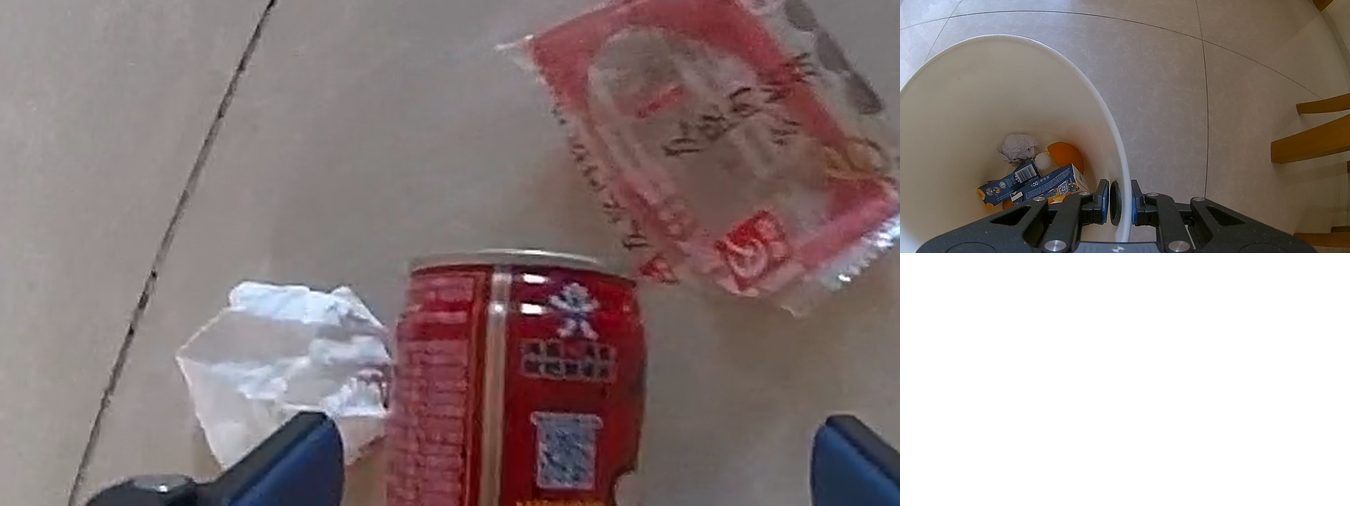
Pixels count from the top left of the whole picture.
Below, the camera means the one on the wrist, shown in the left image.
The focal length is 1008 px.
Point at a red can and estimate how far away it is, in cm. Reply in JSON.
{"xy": [510, 474], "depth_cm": 16.7}
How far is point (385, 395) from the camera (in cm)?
19.6
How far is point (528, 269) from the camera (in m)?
0.177
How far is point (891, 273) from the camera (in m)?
0.232
